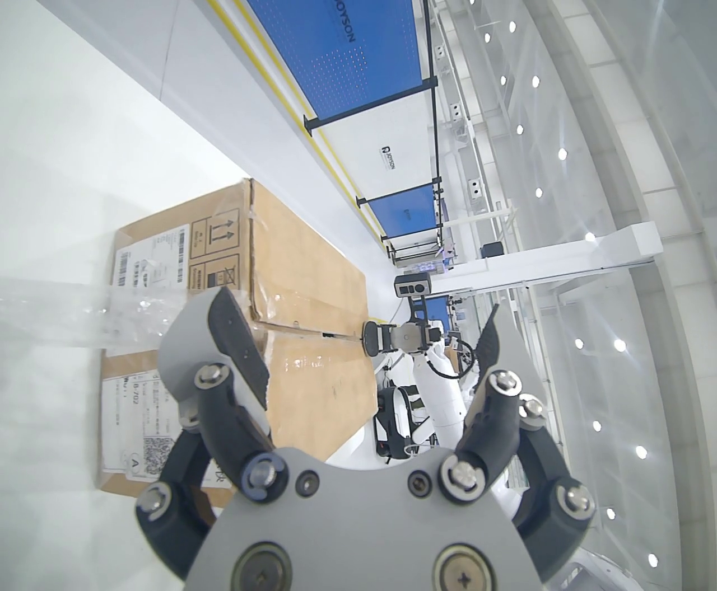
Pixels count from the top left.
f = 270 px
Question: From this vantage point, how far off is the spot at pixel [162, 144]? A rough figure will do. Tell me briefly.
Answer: Roughly 0.3 m.

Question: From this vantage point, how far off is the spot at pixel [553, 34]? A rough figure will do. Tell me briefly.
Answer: Roughly 5.3 m.

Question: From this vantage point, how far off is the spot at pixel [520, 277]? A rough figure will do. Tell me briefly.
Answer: Roughly 5.7 m.

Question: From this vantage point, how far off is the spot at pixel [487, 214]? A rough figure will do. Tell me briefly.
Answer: Roughly 6.0 m.

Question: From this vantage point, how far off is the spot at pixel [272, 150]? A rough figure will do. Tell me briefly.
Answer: Roughly 1.8 m.

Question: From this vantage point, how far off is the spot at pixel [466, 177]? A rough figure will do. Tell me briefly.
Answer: Roughly 6.1 m.

